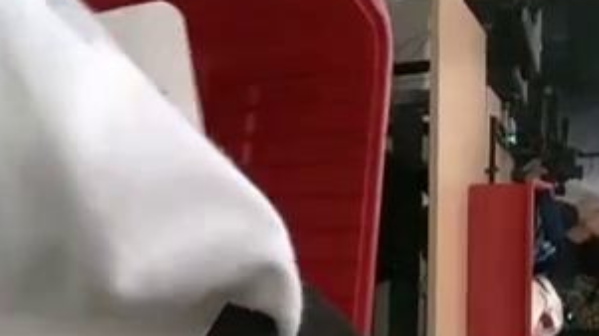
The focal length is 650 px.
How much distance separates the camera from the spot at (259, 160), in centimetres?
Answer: About 66.0 centimetres.
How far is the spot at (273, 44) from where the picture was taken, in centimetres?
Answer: Looks like 65.1 centimetres.
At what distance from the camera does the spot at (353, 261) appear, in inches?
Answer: I'd say 23.8 inches.
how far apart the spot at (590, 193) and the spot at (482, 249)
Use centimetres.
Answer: Roughly 153.6 centimetres.
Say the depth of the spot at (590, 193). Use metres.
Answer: Depth: 3.466 metres.
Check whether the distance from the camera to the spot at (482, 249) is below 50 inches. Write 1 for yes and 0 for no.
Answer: 0
